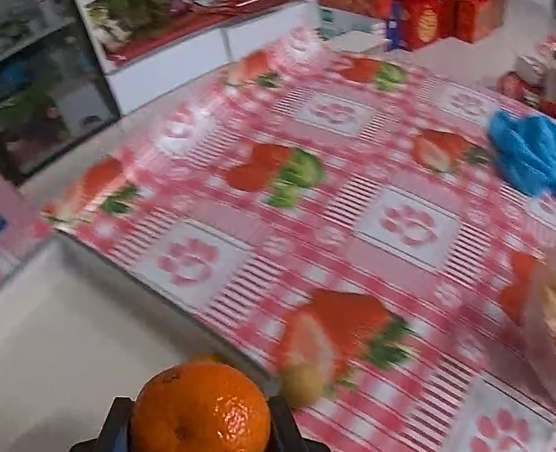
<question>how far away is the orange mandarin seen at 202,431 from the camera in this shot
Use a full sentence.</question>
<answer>The range from the camera to the orange mandarin seen at 202,431 is 3.3 inches.</answer>
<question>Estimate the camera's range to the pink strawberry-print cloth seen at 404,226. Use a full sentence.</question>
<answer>The estimated depth of the pink strawberry-print cloth seen at 404,226 from the camera is 12.4 inches.</answer>
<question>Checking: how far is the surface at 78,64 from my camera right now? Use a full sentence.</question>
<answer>Looking through the camera, the surface at 78,64 is about 49.9 inches away.</answer>
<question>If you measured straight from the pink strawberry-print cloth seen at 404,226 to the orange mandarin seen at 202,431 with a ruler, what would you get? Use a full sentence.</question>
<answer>The estimated distance from the orange mandarin seen at 202,431 to the pink strawberry-print cloth seen at 404,226 is 10.5 inches.</answer>
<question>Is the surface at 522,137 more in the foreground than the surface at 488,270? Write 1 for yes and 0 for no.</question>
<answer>0</answer>
